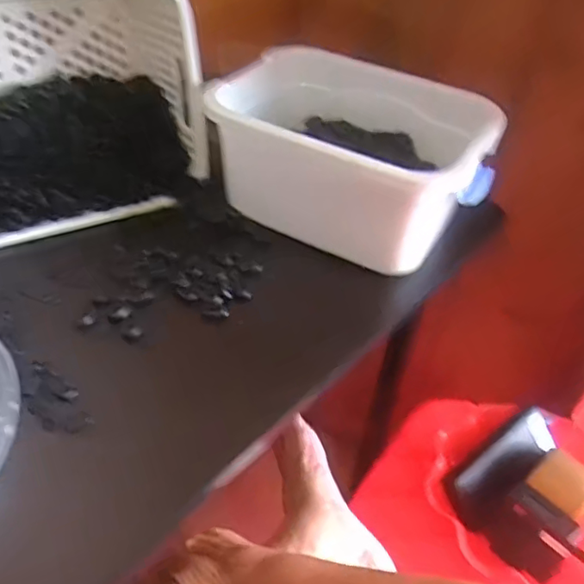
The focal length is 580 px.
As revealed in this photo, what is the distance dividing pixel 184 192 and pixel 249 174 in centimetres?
8.7

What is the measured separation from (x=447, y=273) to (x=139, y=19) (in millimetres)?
561

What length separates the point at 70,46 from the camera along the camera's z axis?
583 mm

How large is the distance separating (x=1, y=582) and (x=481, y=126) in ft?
1.881

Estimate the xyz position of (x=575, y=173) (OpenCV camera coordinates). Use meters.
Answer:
(0.345, -0.144, 0.700)

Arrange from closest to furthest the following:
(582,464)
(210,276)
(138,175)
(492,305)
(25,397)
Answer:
(25,397) → (210,276) → (138,175) → (582,464) → (492,305)

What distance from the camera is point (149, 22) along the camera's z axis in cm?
59.7

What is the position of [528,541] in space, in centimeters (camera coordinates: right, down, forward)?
(24.2, 25.5, 58.9)

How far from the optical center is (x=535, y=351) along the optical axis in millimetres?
838

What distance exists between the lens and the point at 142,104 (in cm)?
59.0

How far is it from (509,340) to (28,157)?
0.690 meters

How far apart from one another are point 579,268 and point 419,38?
35.7cm

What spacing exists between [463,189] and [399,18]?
33.4cm

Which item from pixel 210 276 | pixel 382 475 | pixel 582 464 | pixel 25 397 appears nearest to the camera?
pixel 25 397

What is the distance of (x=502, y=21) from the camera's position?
68.5 centimetres

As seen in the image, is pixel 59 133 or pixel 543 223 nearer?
pixel 59 133

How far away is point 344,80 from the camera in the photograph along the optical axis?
2.004 feet

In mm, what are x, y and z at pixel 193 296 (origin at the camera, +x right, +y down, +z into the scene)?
(-87, 4, 508)

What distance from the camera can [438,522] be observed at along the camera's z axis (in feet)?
2.223

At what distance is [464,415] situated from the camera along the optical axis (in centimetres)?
73.0

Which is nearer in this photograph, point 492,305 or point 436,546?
point 436,546

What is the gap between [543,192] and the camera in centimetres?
74.6
